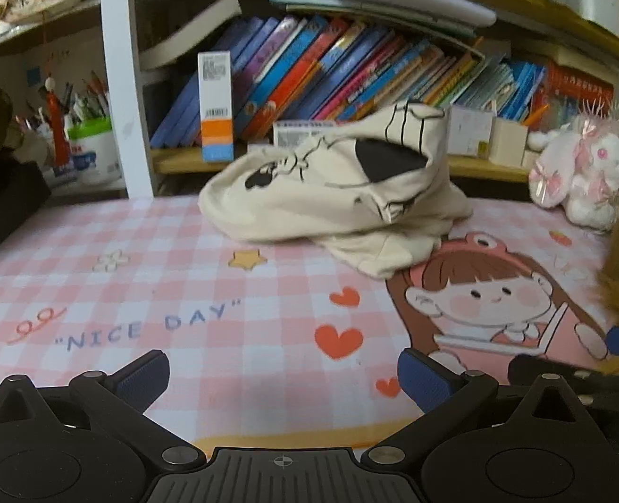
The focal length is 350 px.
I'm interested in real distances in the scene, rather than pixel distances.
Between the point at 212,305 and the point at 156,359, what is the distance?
14.3 centimetres

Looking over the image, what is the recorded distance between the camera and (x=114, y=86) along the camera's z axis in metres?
0.36

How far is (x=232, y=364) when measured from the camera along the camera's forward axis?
213mm

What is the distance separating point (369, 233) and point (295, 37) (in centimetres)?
31.3

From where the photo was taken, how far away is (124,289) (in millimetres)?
274

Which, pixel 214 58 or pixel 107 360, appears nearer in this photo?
pixel 107 360

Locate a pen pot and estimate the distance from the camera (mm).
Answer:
[87, 149], 448 mm

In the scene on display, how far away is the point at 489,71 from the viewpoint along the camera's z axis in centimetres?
46.2

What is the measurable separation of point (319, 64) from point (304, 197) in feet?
0.86

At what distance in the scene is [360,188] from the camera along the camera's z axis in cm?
28.7

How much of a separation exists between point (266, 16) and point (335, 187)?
322 millimetres

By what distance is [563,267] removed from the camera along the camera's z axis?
326mm

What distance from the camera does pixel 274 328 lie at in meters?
0.24

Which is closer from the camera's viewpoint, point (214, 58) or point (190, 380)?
point (190, 380)

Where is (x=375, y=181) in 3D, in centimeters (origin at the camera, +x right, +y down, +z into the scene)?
(5.5, -5.7, 28.2)

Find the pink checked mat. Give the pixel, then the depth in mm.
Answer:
(117, 300), 262 mm

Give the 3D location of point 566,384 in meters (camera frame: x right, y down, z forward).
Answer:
(0.075, 0.037, 0.076)

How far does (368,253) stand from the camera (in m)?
0.31

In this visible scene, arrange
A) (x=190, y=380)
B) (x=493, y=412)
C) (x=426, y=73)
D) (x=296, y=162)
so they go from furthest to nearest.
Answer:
1. (x=426, y=73)
2. (x=296, y=162)
3. (x=190, y=380)
4. (x=493, y=412)
